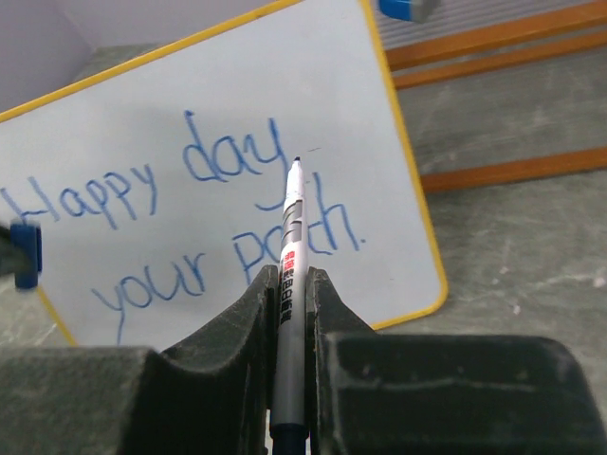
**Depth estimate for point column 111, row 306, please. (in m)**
0.377 metres

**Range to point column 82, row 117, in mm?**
321 millimetres

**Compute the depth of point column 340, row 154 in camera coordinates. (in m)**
0.319 metres

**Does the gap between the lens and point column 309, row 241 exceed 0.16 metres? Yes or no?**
yes

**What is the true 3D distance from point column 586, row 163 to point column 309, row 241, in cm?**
29.0 centimetres

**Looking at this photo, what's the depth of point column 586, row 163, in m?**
0.397 metres

